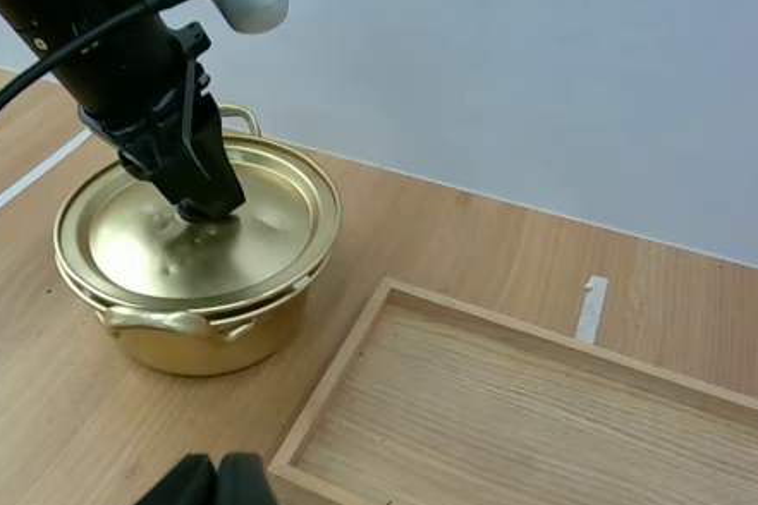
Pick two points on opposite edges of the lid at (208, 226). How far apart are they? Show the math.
Real size: about 16.8 cm
Endpoints: (61, 268), (334, 191)
Apparent size = sqrt((334 - 61)^2 + (268 - 191)^2) = 284 px
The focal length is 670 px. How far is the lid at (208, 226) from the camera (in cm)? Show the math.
Distance = focal length * real size / apparent size = 670 * 16.8 / 284 = 39.6 cm
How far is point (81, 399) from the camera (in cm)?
39.7
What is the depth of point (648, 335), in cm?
42.7
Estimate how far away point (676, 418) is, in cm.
37.3
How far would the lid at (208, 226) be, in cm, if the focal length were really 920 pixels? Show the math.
Distance = focal length * real size / apparent size = 920 * 16.8 / 284 = 54.4 cm
